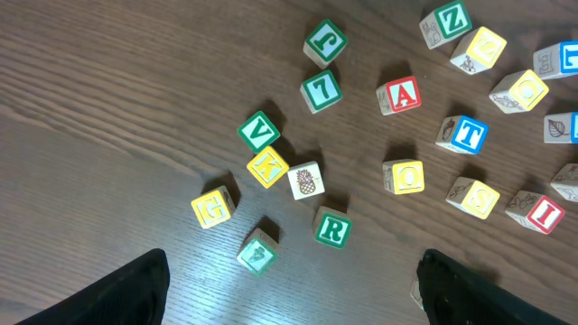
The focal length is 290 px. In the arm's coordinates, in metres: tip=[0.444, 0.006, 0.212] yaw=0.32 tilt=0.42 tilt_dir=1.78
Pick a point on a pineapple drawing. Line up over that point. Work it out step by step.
Pineapple drawing: pixel (303, 175)
Spot straight below the gripper: (279, 187)
Offset right in the picture ≈ 0.023 m
Offset up in the picture ≈ 0.016 m
Picture right, in the arm's axes = (cos(yaw), sin(yaw)) = (cos(0.32), sin(0.32)) = (0.949, 0.315)
Picture up, in the arm's axes = (-sin(yaw), cos(yaw)) = (-0.315, 0.949)
Move = offset right × picture right + offset up × picture up = 0.023 × (0.949, 0.315) + 0.016 × (-0.315, 0.949) = (0.017, 0.022) m
Target = tip + move = (0.444, 0.006) + (0.017, 0.022) = (0.461, 0.028) m
Distance to move = √(0.017² + 0.022²) = 0.028 m
Lined up before moving (within 0.02 m)? 0.028 ≥ 0.02, so no
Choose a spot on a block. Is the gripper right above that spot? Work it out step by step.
Block: pixel (267, 167)
Spot straight below the gripper: (279, 187)
Offset right in the picture ≈ -0.011 m
Offset up in the picture ≈ 0.023 m
Picture right, in the arm's axes = (cos(yaw), sin(yaw)) = (cos(0.32), sin(0.32)) = (0.949, 0.315)
Picture up, in the arm's axes = (-sin(yaw), cos(yaw)) = (-0.315, 0.949)
Move = offset right × picture right + offset up × picture up = -0.011 × (0.949, 0.315) + 0.023 × (-0.315, 0.949) = (-0.018, 0.018) m
Target = tip + move = (0.444, 0.006) + (-0.018, 0.018) = (0.426, 0.024) m
Distance to move = √((-0.018)² + 0.018²) = 0.025 m
Lined up (within 0.02 m)? 0.025 ≥ 0.02, so no
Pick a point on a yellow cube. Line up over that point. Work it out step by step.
Yellow cube: pixel (404, 181)
Spot straight below the gripper: (279, 187)
Offset right in the picture ≈ 0.121 m
Offset up in the picture ≈ 0.012 m
Picture right, in the arm's axes = (cos(yaw), sin(yaw)) = (cos(0.32), sin(0.32)) = (0.949, 0.315)
Picture up, in the arm's axes = (-sin(yaw), cos(yaw)) = (-0.315, 0.949)
Move = offset right × picture right + offset up × picture up = 0.121 × (0.949, 0.315) + 0.012 × (-0.315, 0.949) = (0.111, 0.050) m
Target = tip + move = (0.444, 0.006) + (0.111, 0.050) = (0.555, 0.056) m
Distance to move = √(0.111² + 0.050²) = 0.122 m
Lined up before moving (within 0.02 m)? 0.122 ≥ 0.02, so no
